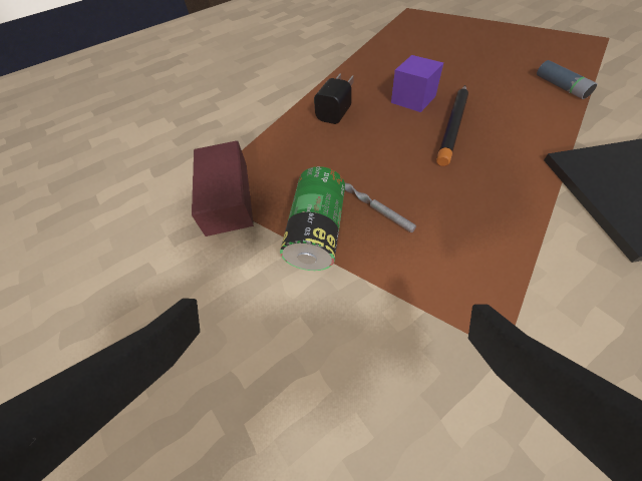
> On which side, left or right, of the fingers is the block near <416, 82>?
The answer is right.
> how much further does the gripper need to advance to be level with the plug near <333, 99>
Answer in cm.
About 17.2 centimetres.
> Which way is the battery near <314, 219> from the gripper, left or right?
The battery near <314, 219>? left.
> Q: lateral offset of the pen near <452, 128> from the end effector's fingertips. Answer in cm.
For the pen near <452, 128>: 9.7 centimetres to the right.
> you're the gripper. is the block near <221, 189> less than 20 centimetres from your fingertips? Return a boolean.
true
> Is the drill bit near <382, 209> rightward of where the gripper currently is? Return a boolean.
true
